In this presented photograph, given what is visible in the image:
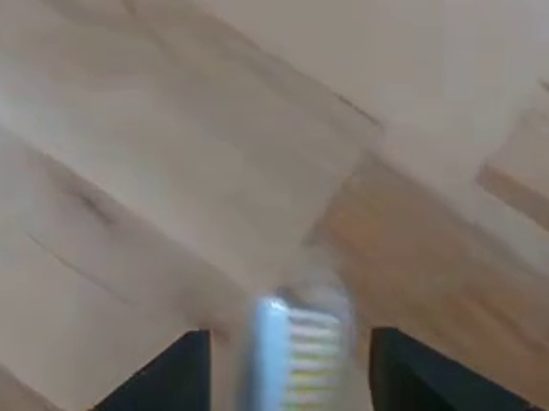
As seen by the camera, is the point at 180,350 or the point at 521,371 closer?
the point at 180,350

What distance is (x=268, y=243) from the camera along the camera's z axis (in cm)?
12.9

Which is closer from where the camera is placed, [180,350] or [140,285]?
[180,350]

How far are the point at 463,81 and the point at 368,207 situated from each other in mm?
32

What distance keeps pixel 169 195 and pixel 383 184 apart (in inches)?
1.76

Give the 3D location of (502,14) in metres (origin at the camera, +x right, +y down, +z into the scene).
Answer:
(0.046, -0.039, 0.130)

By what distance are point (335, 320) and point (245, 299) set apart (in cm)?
1.9

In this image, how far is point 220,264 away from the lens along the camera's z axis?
0.424ft

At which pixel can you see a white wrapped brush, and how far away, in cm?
[285,369], 12.7 cm

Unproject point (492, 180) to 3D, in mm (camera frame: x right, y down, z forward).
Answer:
(44, -5, 128)

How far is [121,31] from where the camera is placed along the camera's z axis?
5.26 inches

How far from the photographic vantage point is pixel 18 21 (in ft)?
0.442

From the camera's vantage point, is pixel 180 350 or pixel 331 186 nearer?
pixel 180 350

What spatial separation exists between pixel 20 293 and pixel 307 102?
0.074 meters

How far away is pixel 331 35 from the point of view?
0.132 m

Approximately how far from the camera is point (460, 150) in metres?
0.129

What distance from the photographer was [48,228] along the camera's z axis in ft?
0.431

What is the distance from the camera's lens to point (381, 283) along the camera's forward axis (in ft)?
0.419
